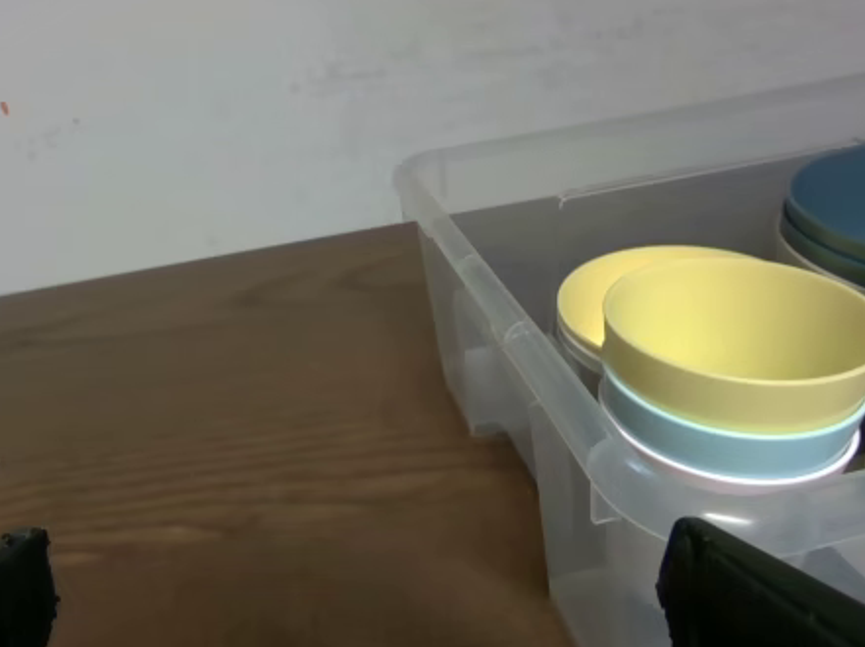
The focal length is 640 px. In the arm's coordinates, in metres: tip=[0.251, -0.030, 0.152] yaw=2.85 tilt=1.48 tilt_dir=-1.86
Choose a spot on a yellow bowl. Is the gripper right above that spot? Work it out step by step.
Yellow bowl: at (746, 342)
Where the gripper would land: below the image
Error right in the image ≈ 0.130 m
Error up in the image ≈ 0.113 m
Image right, in the arm's axes = (cos(yaw), sin(yaw)) = (cos(2.85), sin(2.85)) = (-0.958, 0.287)
Image up, in the arm's axes = (-sin(yaw), cos(yaw)) = (-0.287, -0.958)
Move = error right × image right + error up × image up = 0.130 × (-0.958, 0.287) + 0.113 × (-0.287, -0.958) = (-0.157, -0.071) m
Target = tip + move = (0.251, -0.030) + (-0.157, -0.071) = (0.094, -0.101) m
Distance to move = √((-0.157)² + (-0.071)²) = 0.172 m
Lined up (within 0.02 m)? 0.172 ≥ 0.02, so no
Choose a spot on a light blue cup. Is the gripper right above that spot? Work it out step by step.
Light blue cup: at (724, 453)
Where the gripper would land: below the image
Error right in the image ≈ 0.105 m
Error up in the image ≈ 0.072 m
Image right, in the arm's axes = (cos(yaw), sin(yaw)) = (cos(2.85), sin(2.85)) = (-0.958, 0.287)
Image up, in the arm's axes = (-sin(yaw), cos(yaw)) = (-0.287, -0.958)
Move = error right × image right + error up × image up = 0.105 × (-0.958, 0.287) + 0.072 × (-0.287, -0.958) = (-0.121, -0.039) m
Target = tip + move = (0.251, -0.030) + (-0.121, -0.039) = (0.130, -0.069) m
Distance to move = √((-0.121)² + (-0.039)²) = 0.127 m
Lined up (within 0.02 m)? 0.127 ≥ 0.02, so no
